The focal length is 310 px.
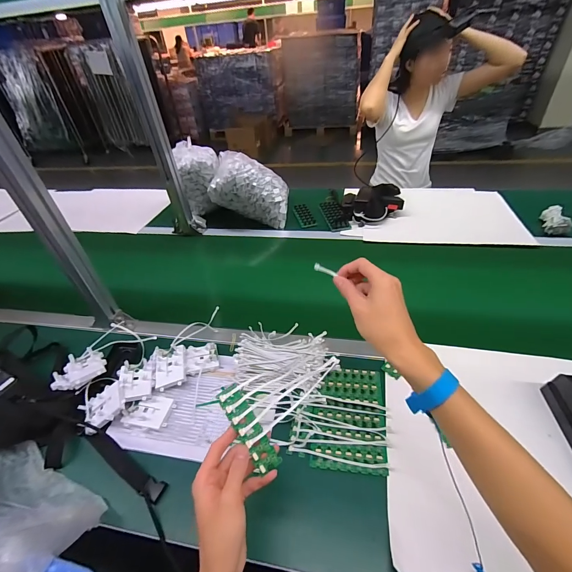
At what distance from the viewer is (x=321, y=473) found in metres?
0.48

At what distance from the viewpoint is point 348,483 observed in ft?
1.55

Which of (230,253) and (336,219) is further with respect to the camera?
(230,253)

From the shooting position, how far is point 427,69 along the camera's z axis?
112.7 cm

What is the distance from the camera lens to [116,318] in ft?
2.42

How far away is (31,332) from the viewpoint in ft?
2.24

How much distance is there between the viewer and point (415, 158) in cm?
135.0

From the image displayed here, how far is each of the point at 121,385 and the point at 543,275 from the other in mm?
2105

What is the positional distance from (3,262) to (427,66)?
1.50 m

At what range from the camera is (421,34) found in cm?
105.4

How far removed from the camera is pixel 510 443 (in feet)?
1.03

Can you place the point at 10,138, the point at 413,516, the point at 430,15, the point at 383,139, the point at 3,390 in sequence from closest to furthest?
1. the point at 413,516
2. the point at 10,138
3. the point at 3,390
4. the point at 430,15
5. the point at 383,139

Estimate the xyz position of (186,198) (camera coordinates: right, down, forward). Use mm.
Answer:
(-334, -292, 1042)

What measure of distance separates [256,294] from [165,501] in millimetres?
810

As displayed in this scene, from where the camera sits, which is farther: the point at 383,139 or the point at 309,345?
the point at 383,139

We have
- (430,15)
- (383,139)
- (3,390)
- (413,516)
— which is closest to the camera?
(413,516)

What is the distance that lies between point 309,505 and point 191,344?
37.5cm

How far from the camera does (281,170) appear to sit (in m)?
2.30

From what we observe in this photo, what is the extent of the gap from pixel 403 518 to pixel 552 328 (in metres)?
1.84

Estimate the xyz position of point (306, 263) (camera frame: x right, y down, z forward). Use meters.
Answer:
(0.080, -0.088, 1.205)

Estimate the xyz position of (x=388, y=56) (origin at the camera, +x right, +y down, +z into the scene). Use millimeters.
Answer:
(352, -787, 1069)

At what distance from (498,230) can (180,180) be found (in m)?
0.98

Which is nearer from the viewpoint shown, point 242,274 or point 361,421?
point 361,421
